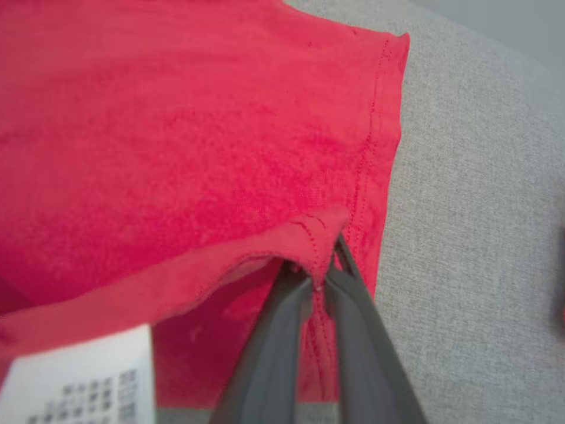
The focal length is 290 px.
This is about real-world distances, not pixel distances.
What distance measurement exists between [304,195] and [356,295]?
0.262 ft

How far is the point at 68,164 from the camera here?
0.449 feet

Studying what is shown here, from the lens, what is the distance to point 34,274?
0.121m

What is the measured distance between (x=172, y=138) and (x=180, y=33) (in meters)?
0.069

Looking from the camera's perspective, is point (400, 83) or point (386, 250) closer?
point (386, 250)

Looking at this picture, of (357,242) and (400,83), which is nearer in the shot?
(357,242)

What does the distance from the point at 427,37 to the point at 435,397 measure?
0.249 metres

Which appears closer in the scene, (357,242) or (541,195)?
(357,242)

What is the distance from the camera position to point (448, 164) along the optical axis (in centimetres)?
17.3

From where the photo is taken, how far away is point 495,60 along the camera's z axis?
22.9 cm

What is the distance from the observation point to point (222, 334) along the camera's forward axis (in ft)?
0.385

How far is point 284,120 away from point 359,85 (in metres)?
0.057

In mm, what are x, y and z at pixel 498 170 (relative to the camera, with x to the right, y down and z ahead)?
(142, -27, 179)

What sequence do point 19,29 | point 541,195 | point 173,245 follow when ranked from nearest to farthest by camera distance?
point 173,245 → point 19,29 → point 541,195

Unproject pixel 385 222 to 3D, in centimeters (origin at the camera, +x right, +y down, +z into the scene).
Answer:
(5.5, 0.6, 15.2)

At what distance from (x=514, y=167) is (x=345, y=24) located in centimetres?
15.1

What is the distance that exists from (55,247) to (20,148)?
0.051 m

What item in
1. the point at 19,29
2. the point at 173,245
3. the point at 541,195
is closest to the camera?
the point at 173,245

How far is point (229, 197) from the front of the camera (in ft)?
0.466

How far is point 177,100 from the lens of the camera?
0.154 metres

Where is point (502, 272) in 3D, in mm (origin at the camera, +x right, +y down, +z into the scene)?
(125, 34, 154)

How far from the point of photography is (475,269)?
152 mm

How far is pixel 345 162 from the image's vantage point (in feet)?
0.511
